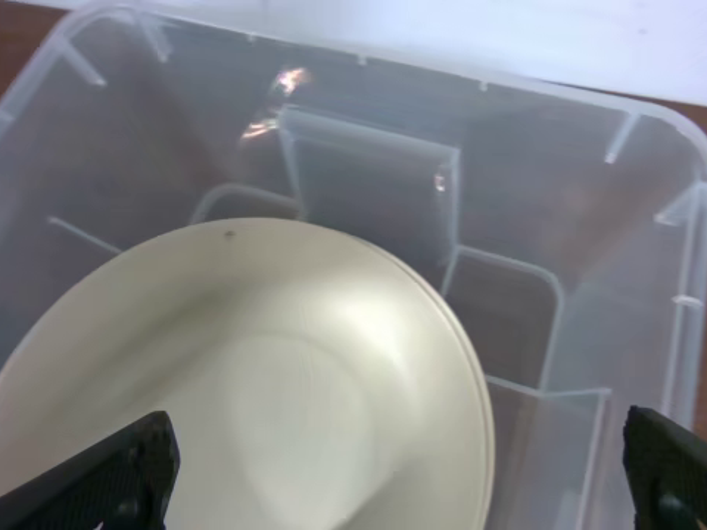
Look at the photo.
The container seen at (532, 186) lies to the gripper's right.
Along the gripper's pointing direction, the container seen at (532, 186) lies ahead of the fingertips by 15.2 cm.
